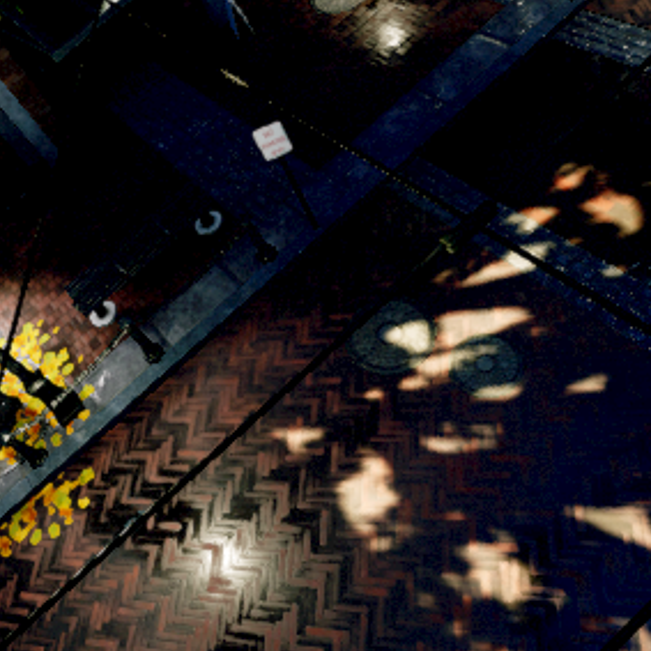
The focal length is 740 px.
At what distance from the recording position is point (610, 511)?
7426 mm

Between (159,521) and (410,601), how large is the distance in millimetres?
2901

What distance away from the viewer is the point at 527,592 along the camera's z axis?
7.27 m

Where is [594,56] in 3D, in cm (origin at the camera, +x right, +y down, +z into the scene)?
(342, -357, 1016)

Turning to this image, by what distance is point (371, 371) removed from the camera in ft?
28.7

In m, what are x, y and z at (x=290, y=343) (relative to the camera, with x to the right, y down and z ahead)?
(-0.49, 0.21, 9.24)

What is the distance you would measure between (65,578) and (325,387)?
376 centimetres

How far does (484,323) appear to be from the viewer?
28.5ft

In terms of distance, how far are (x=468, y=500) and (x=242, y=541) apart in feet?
7.81

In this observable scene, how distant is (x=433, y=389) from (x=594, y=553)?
212cm

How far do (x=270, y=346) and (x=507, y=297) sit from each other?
9.22 feet

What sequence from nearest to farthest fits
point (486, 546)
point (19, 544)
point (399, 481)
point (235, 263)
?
point (486, 546), point (399, 481), point (19, 544), point (235, 263)

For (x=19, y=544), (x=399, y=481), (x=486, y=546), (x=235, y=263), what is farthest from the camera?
(x=235, y=263)

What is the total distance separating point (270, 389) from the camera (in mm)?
8996

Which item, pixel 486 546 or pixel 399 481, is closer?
pixel 486 546

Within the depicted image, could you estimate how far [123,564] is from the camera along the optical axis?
838 cm

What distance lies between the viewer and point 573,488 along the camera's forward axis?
7599 millimetres

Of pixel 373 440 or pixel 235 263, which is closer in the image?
pixel 373 440

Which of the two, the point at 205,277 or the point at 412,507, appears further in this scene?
the point at 205,277

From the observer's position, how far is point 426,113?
33.9 feet

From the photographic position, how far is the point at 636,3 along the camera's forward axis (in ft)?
34.1

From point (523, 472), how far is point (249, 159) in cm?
582

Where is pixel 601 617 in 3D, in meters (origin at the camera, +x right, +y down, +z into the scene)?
(2.23, 2.43, 7.03)
